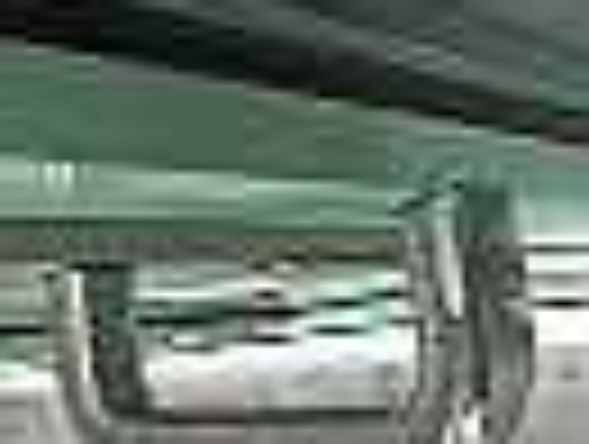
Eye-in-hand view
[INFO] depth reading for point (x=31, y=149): 15 cm
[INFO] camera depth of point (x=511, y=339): 18 cm
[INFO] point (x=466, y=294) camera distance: 18 cm
